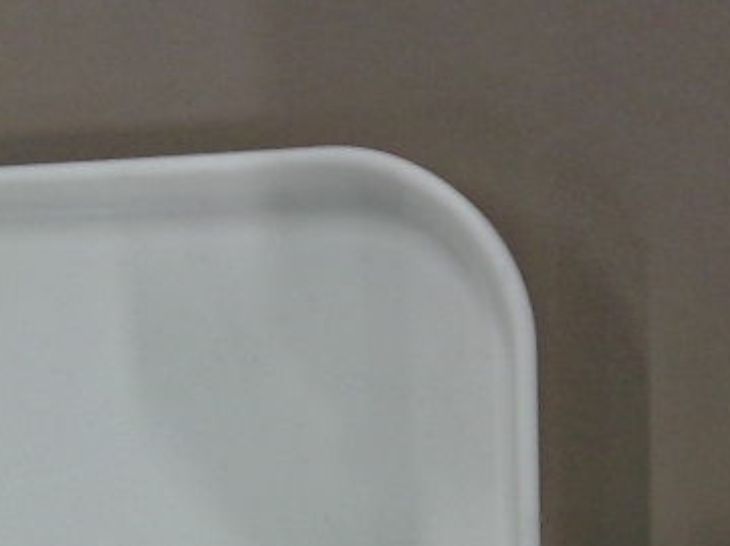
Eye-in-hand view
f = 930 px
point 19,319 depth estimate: 0.19m
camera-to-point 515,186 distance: 0.16m
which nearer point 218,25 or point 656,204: point 656,204
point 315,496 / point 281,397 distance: 0.02m
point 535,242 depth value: 0.16m
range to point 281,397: 0.17m
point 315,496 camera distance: 0.17m
